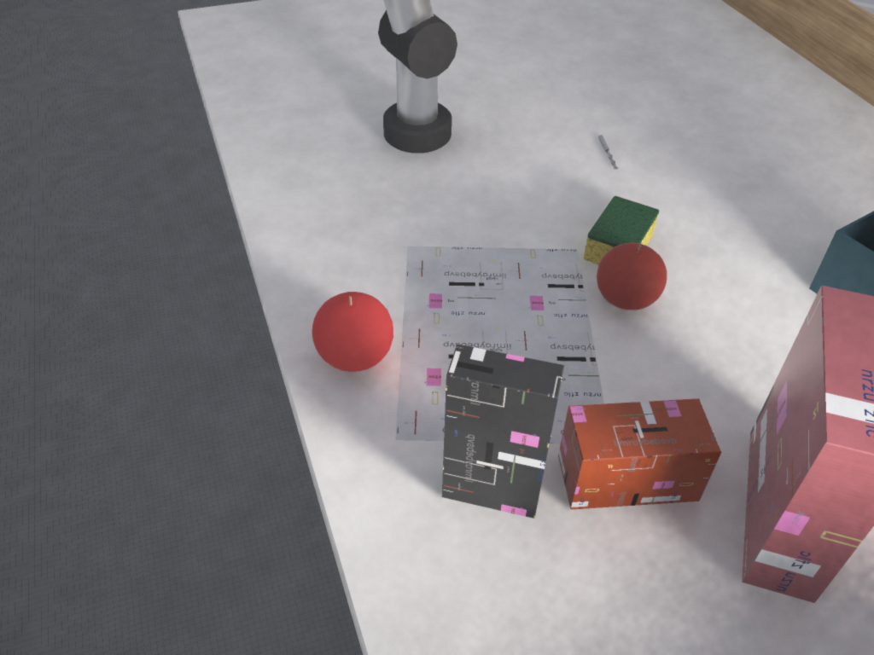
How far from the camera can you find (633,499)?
2.354 ft

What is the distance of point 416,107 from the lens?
1.098 meters

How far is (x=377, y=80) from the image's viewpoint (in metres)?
1.277

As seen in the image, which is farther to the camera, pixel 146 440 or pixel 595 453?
pixel 146 440

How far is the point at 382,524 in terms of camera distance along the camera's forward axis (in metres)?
0.708

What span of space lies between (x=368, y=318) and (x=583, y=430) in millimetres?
240

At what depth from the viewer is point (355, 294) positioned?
809 millimetres

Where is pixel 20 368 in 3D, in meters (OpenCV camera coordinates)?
(-0.894, 0.087, 1.706)

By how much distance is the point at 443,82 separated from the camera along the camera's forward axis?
50.24 inches

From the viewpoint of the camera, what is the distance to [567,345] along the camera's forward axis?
86.7 cm

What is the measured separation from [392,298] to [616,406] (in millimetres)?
313

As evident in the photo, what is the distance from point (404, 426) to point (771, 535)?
1.121 feet

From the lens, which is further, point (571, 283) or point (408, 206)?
point (408, 206)

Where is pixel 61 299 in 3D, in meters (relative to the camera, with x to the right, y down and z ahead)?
(-0.878, -0.065, 1.858)

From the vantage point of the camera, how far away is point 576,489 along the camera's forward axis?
0.698 m

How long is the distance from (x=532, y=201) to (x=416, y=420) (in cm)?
39.7
